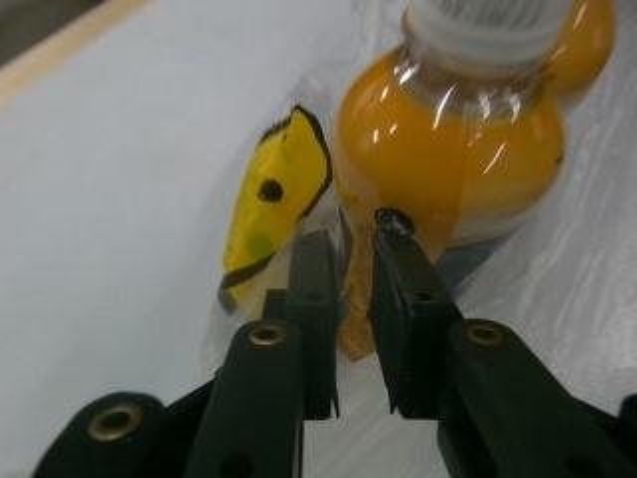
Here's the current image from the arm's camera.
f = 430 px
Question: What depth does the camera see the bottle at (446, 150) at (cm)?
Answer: 11.5 centimetres

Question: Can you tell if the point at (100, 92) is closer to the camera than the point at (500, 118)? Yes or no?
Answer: no

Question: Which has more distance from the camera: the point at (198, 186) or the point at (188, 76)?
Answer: the point at (188, 76)

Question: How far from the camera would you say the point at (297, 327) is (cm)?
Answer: 7.1 centimetres

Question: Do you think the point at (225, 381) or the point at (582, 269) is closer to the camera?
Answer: the point at (225, 381)

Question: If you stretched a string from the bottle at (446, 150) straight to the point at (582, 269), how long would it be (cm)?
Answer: 16.8 centimetres

